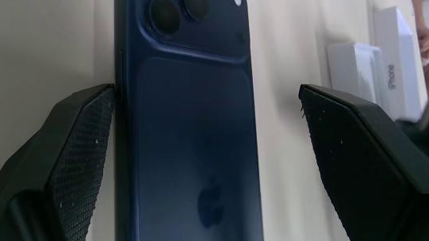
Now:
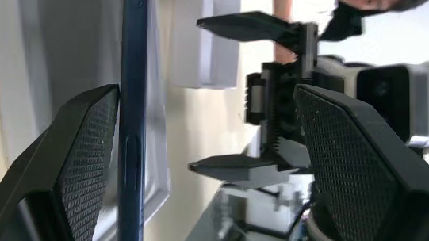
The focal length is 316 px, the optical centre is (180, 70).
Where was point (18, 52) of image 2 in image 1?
hidden
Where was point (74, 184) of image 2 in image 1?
on the gripper
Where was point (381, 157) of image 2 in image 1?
on the gripper
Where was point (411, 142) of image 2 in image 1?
out of view
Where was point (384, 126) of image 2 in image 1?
on the gripper
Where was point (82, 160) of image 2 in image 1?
on the gripper
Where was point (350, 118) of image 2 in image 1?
on the gripper
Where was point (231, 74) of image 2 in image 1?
hidden
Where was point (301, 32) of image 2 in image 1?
out of view
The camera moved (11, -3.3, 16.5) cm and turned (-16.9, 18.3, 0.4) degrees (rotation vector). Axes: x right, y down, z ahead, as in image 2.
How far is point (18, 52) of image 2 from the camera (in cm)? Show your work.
In image 1: hidden, so can't triangulate
Depth by eye ≈ 11.5 cm
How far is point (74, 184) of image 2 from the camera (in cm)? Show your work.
In image 1: it moves with the camera, so can't triangulate
Depth by eye ≈ 6.5 cm
